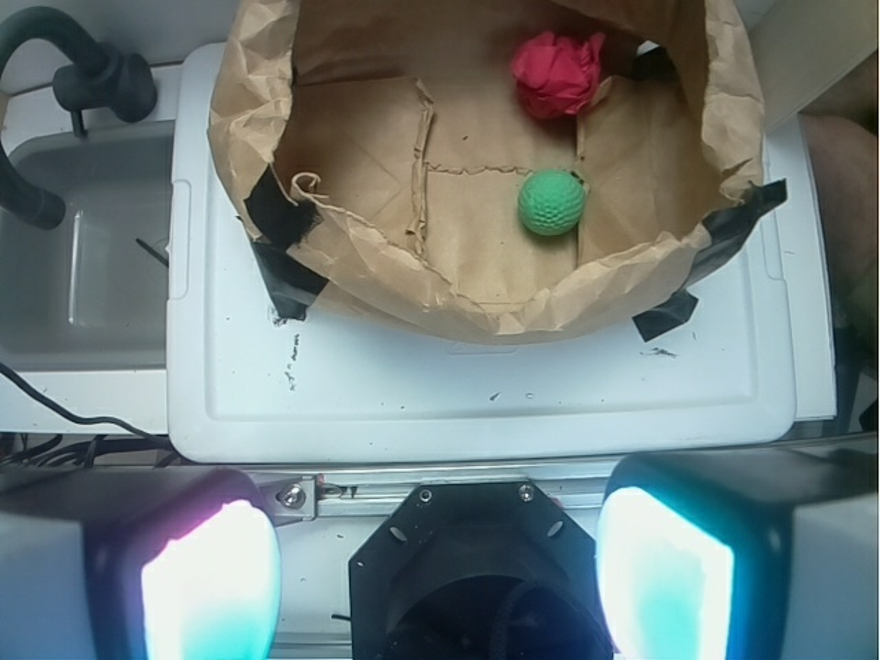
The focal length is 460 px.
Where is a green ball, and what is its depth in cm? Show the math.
Location: (554, 193)
Opposite edges: (519, 202), (585, 202)
Apparent size = 585 - 519 = 66 px
True size ≈ 3.9 cm
Distance from the camera = focal length · true size / apparent size = 460 · 3.9 / 66 = 27.2 cm
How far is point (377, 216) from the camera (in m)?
0.30
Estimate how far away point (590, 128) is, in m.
0.29
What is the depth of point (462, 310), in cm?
16.3
